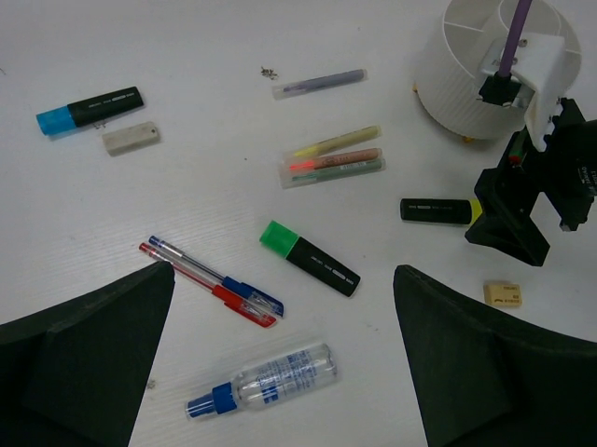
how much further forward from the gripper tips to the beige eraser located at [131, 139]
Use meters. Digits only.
0.230
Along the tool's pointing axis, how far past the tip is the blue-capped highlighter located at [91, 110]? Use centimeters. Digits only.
25.6
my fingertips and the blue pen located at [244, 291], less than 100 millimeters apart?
nope
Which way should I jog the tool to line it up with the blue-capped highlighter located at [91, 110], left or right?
left
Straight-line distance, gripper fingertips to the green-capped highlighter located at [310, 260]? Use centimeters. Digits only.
20.5
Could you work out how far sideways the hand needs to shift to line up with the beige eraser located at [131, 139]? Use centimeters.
left by 16.6
